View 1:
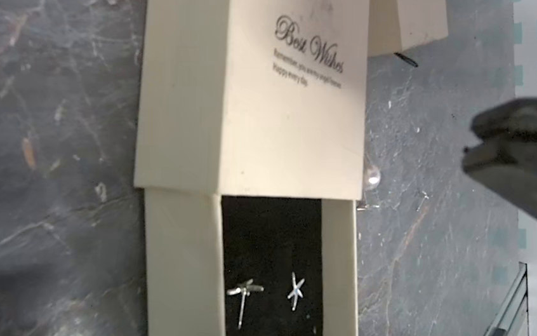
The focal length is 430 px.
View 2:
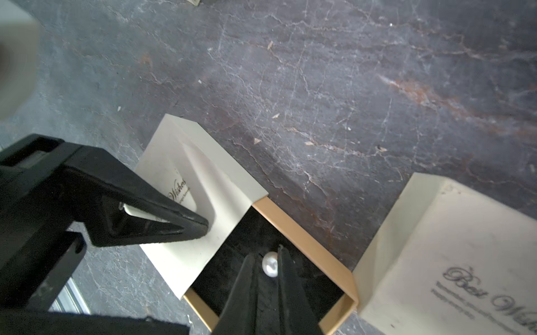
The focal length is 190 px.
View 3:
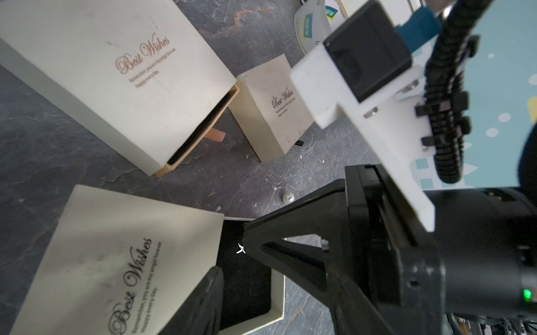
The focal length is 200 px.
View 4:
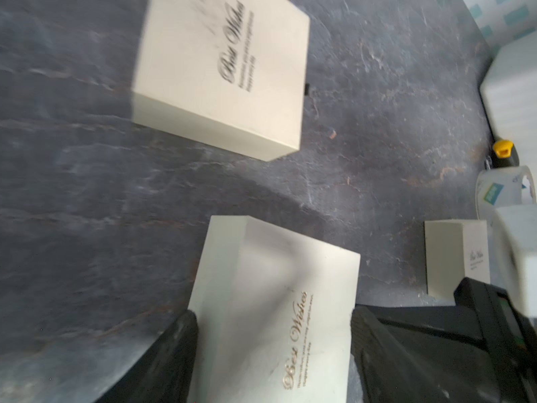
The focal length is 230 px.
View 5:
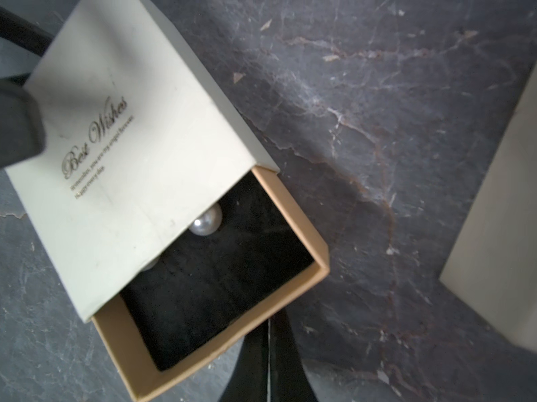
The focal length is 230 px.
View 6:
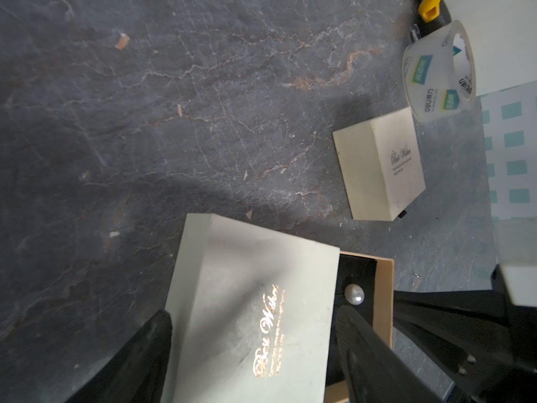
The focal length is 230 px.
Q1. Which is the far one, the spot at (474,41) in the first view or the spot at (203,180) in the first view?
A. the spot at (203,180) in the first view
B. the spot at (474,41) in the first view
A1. B

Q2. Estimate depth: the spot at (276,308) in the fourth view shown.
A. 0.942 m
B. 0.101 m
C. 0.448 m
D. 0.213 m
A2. B

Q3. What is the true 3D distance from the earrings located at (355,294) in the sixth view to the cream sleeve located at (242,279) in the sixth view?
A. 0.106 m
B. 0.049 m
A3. A

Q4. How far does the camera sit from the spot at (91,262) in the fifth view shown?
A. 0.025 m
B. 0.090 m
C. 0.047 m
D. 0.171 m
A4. B

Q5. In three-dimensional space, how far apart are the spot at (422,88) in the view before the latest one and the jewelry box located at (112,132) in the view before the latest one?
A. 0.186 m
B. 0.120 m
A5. B

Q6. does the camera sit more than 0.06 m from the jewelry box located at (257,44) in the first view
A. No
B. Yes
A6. B

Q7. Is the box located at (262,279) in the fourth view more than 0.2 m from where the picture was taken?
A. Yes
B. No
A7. B

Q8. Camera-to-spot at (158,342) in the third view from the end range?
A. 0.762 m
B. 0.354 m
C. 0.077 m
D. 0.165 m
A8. C

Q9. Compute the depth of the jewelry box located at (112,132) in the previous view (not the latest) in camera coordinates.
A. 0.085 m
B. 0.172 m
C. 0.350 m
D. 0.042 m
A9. A

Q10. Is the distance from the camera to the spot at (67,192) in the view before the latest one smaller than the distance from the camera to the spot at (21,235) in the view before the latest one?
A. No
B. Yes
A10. B

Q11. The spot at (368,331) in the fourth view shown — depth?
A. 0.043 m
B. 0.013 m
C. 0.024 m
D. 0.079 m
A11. D

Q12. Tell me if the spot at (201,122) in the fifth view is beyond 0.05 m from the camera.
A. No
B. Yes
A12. B

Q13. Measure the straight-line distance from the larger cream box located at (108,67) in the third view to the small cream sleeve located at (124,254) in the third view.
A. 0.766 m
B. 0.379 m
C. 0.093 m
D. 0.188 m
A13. C

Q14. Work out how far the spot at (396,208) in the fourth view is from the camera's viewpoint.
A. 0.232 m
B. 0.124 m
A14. A

